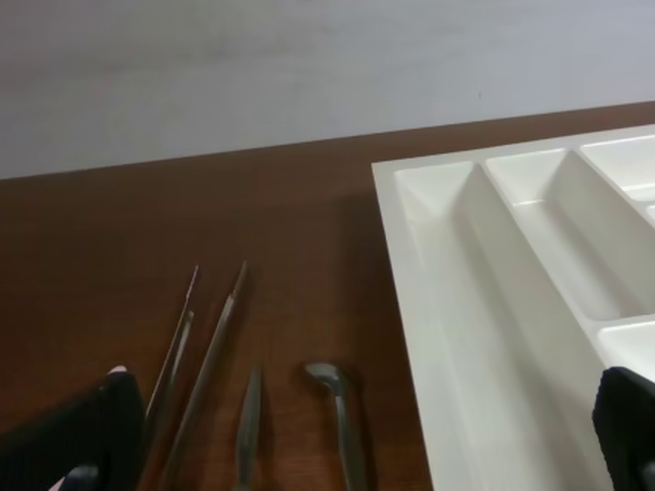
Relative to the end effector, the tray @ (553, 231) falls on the right.
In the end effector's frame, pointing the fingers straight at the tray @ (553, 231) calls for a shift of 15.1 cm right and 10.8 cm down.
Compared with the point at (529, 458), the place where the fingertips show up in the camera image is higher.
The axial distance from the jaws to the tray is 28.8 cm.
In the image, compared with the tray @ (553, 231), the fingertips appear lower.
